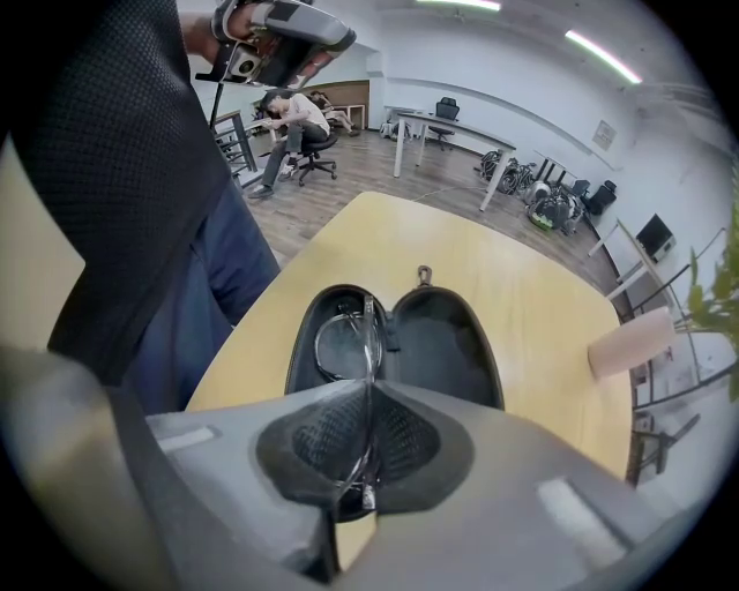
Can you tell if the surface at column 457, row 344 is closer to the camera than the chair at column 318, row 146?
yes

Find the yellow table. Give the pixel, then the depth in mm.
column 525, row 289, 199mm

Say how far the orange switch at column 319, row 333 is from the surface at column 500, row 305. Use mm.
I can't spot any orange switch.

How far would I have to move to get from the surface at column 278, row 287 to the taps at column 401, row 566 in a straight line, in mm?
I can't find the taps in this picture.

